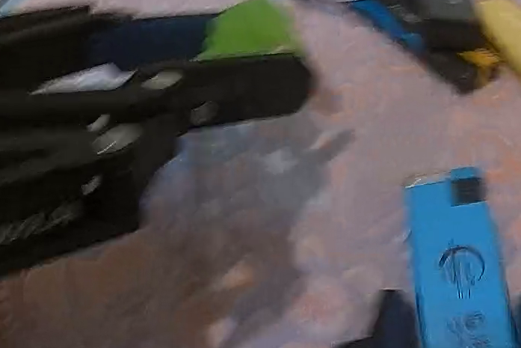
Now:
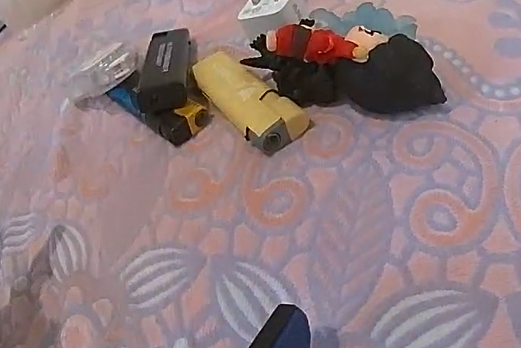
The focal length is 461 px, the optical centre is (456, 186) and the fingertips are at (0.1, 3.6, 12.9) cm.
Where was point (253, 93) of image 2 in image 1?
out of view
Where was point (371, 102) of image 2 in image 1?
out of view
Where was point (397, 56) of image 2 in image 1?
out of view
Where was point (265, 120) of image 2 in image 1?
out of view
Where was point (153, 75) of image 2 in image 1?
[437, 3]
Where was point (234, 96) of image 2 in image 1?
out of view
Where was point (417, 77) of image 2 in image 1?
out of view
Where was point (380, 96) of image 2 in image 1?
out of view
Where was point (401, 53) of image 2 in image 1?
out of view
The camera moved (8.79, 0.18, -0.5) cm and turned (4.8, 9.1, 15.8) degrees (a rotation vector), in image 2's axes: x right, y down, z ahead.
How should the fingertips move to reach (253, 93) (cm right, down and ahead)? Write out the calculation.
Same point in image 1: out of view, so can't triangulate
Depth ≈ 17.6 cm
Right of the camera ≈ -8.5 cm
Down from the camera ≈ -3.9 cm
From the fingertips = (right, down, depth) - fingertips = (-8.5, -3.9, 17.6) - (0.1, 3.6, 12.9) = (-8.6, -7.5, 4.7) cm
Would closing now pinch that exact spot? no
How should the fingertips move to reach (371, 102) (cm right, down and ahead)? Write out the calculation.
Same point in image 1: out of view, so can't triangulate
Depth ≈ 17.3 cm
Right of the camera = (x - centre x) * depth / focal length = (371 - 456) * 17.3 / 461 = -3.2 cm
Down from the camera = (y - centre y) * depth / focal length = (102 - 186) * 17.3 / 461 = -3.2 cm
From the fingertips = (right, down, depth) - fingertips = (-3.2, -3.2, 17.3) - (0.1, 3.6, 12.9) = (-3.3, -6.8, 4.4) cm
Would closing now pinch that exact spot? no
